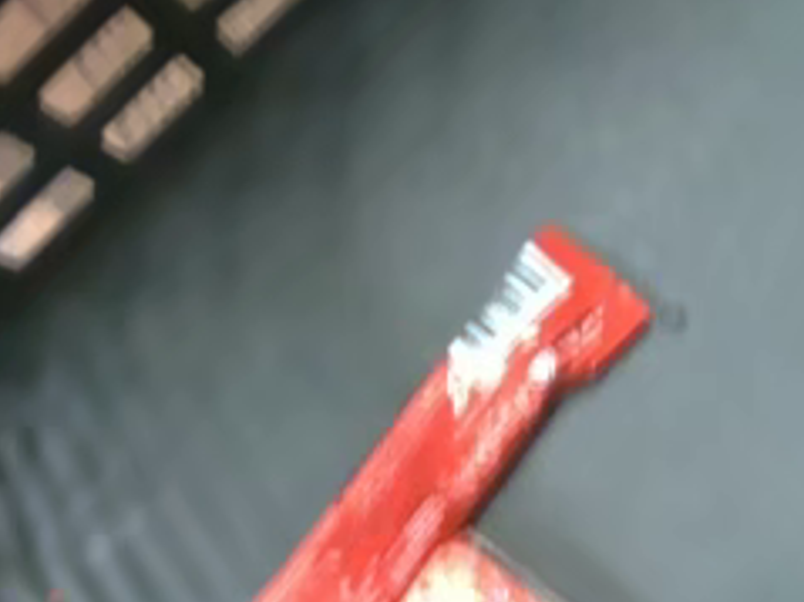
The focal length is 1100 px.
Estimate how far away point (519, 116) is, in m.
0.270
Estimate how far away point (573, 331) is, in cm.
26.1
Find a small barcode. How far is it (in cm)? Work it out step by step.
Pixel: (536, 284)
Endpoints: (474, 348), (551, 263)
Span in pixels = sqrt((551 - 474)^2 + (348 - 263)^2) = 115 px
True span ≈ 2.7 cm
Depth = focal length * true span / span in pixels = 1100 * 2.7 / 115 = 25.8 cm
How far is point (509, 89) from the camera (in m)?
0.271
